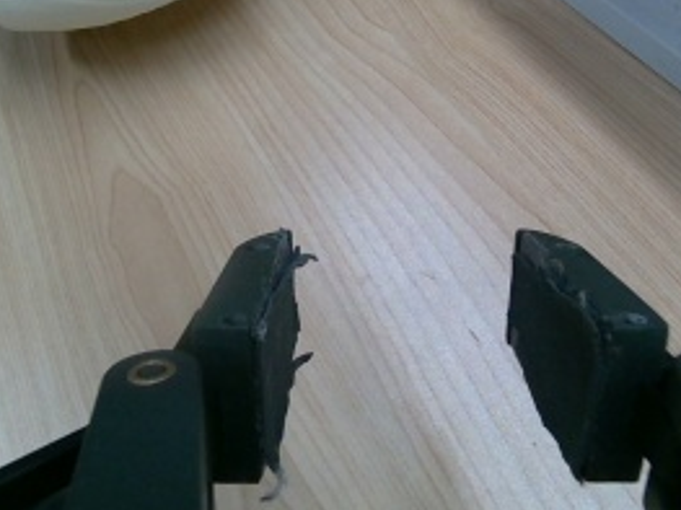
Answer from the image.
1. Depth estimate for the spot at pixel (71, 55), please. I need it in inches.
10.4 in.
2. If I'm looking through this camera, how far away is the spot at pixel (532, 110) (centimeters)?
21.9 cm.
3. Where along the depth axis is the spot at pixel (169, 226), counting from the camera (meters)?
0.212 m.
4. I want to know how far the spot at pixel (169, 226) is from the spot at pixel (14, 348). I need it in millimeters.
66 mm.
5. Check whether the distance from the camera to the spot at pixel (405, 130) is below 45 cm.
Yes.
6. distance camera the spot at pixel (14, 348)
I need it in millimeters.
196 mm.
